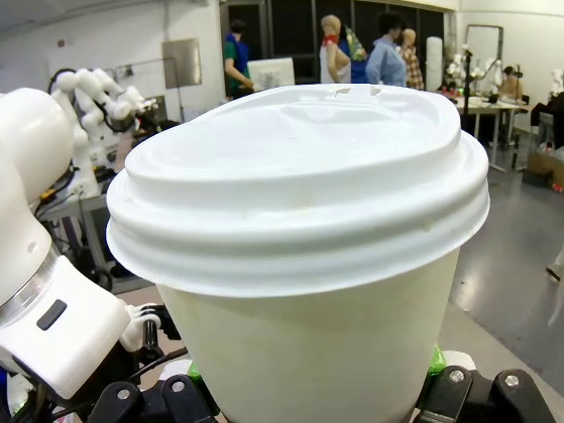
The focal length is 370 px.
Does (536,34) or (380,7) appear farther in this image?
(380,7)

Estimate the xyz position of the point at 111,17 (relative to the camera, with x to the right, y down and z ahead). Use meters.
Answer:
(-2.837, -3.236, 5.046)

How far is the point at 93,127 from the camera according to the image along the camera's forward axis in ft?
8.428

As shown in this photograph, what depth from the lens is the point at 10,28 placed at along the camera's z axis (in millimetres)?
4383

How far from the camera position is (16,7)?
10.990 feet

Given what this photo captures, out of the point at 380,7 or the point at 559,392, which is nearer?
the point at 559,392

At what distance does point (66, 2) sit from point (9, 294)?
5893 millimetres

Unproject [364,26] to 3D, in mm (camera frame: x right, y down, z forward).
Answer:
(1579, -3648, 6460)

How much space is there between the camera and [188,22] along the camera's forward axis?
18.189 ft

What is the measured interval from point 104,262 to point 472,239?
276.1 cm

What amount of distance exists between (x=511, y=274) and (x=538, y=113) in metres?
2.500

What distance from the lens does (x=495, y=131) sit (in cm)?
415.5

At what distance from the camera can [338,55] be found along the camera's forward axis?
2.886 meters

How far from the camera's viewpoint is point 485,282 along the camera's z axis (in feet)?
7.142

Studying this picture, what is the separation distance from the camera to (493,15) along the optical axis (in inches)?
230.84

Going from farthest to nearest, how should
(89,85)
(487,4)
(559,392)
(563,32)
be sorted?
1. (487,4)
2. (563,32)
3. (89,85)
4. (559,392)

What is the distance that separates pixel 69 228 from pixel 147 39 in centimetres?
445.2

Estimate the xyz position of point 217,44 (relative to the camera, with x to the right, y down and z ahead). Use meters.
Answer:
(-1.133, -2.898, 5.872)

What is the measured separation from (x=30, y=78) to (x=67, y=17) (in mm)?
1167

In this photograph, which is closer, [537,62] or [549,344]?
[549,344]

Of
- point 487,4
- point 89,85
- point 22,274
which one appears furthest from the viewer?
point 487,4

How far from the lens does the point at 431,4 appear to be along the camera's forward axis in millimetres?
6430

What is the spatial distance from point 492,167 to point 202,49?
16.181 ft
